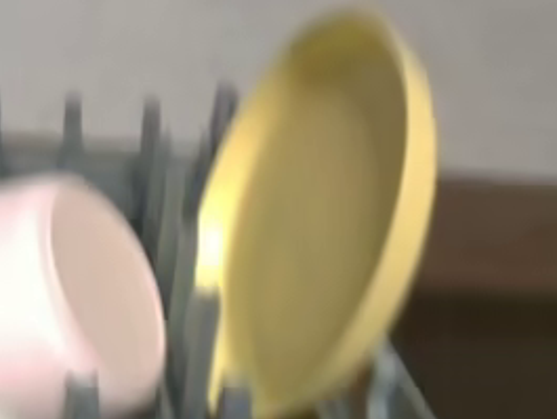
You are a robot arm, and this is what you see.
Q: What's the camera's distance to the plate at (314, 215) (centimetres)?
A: 32.8 centimetres.
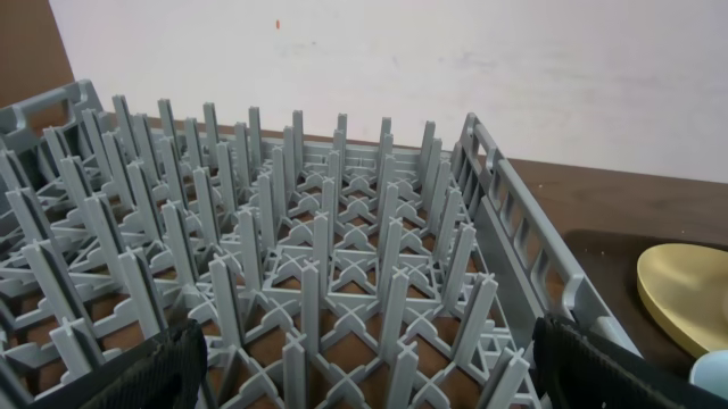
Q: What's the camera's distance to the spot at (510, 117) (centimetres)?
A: 57.2 centimetres.
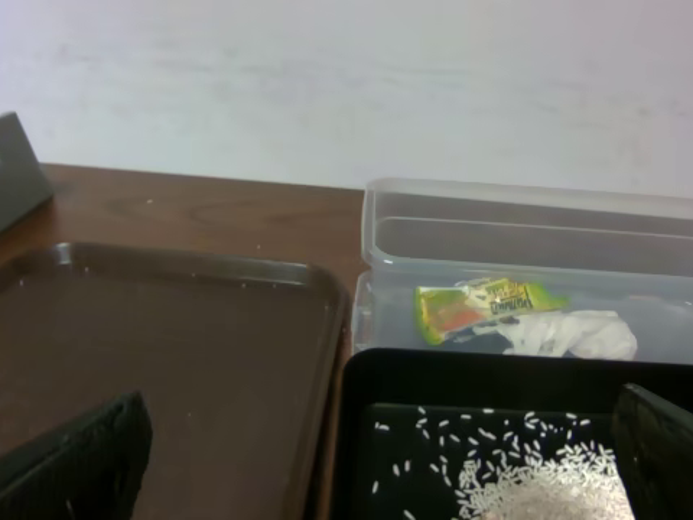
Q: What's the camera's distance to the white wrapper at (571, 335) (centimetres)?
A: 33.1 centimetres.
